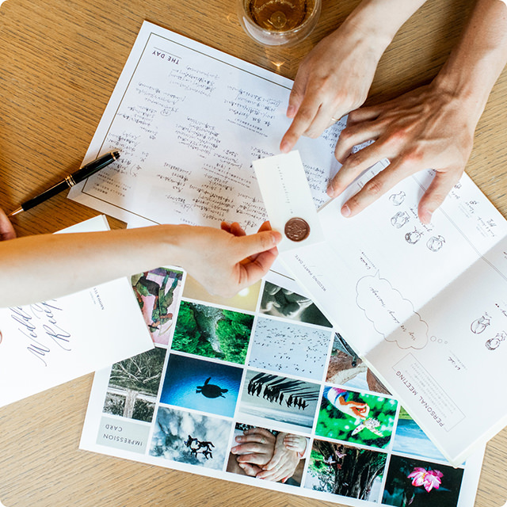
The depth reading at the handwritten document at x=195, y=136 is 72.7 cm.
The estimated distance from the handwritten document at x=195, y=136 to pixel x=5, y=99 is 20.9 cm.
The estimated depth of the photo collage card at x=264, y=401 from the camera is 74.7 cm.
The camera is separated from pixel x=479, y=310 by 71.9 cm.
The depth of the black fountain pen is 71.5 cm.
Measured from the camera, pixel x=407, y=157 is 69.8 cm away.
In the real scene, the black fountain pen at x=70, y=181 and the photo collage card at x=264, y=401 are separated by 31.8 cm, point to point.
